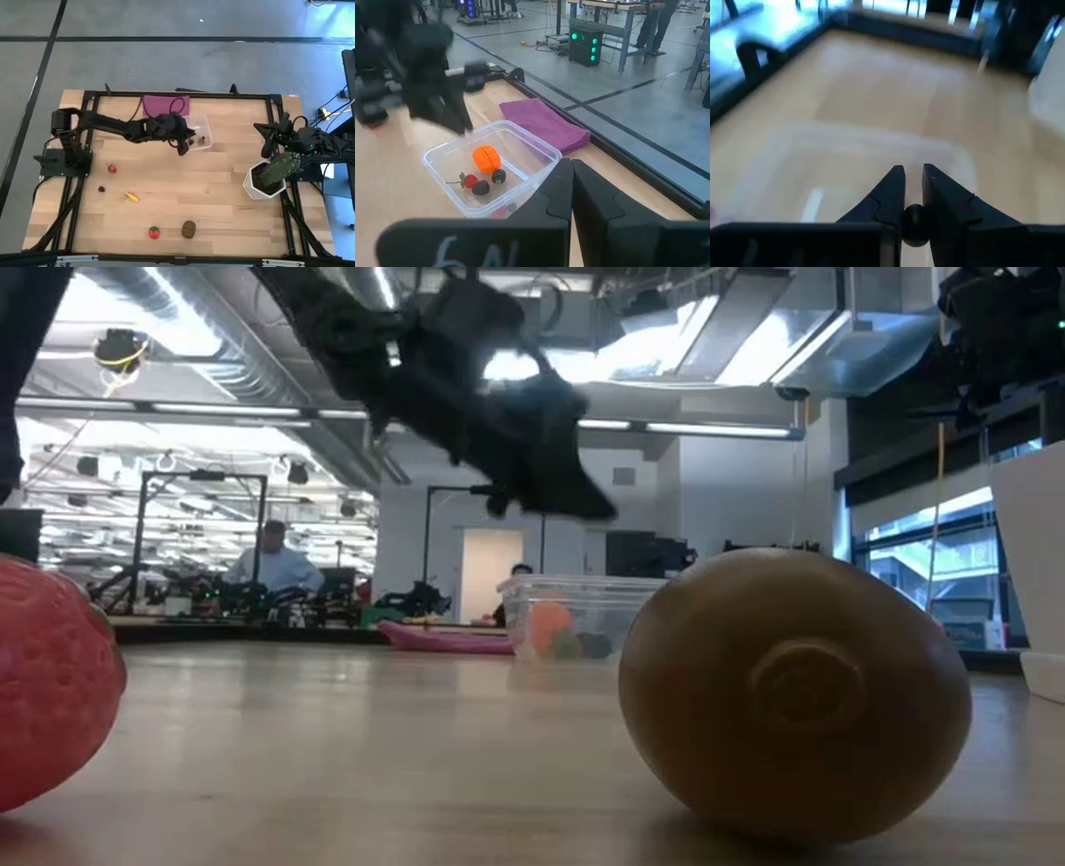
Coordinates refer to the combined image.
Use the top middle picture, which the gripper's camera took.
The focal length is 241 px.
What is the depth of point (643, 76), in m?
3.255
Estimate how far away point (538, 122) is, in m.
0.565
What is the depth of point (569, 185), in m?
0.077
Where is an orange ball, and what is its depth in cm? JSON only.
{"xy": [487, 157], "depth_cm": 41.0}
